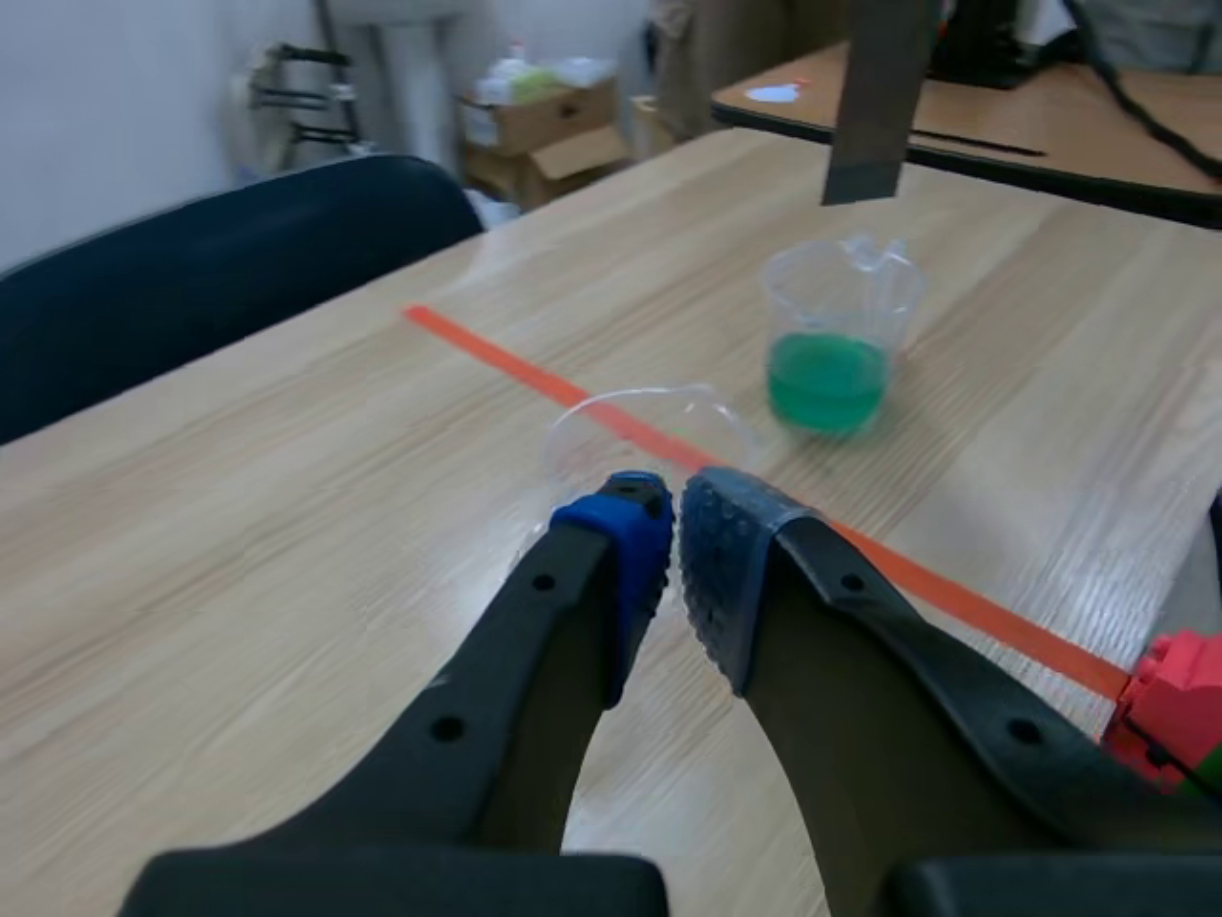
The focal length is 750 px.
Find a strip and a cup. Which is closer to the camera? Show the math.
Strip: pixel (957, 600), depth ~ 36.4 cm
Cup: pixel (846, 297), depth ~ 48.2 cm
Compare the depths: 36.4 < 48.2
Closer to the camera: strip
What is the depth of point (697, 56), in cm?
125.3
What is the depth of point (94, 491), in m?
0.447
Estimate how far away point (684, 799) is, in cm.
29.8
